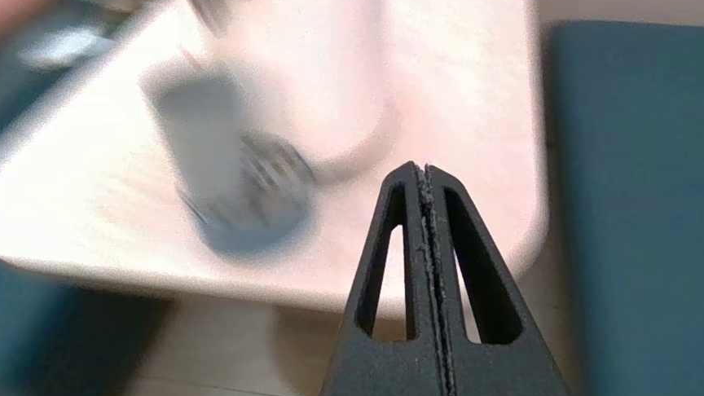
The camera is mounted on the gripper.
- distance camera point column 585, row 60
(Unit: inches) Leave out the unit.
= 45.9
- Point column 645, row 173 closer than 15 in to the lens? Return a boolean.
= False
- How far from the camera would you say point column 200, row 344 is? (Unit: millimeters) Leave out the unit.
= 1282
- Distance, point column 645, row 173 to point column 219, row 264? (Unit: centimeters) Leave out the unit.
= 75.5
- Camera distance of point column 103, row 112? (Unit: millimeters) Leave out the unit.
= 726
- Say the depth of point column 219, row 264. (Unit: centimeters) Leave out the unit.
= 49.7
